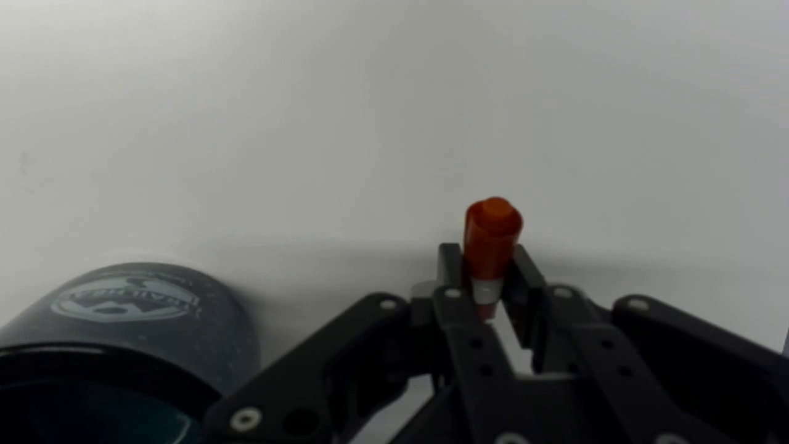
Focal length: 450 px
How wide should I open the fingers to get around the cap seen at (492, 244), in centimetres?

about 1.7 cm

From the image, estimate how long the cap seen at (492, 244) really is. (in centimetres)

about 2.8 cm

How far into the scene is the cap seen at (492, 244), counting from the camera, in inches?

about 5.7 in

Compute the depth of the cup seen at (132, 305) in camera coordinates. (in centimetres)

about 14.1 cm

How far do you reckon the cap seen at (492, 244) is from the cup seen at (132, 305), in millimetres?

about 114 mm

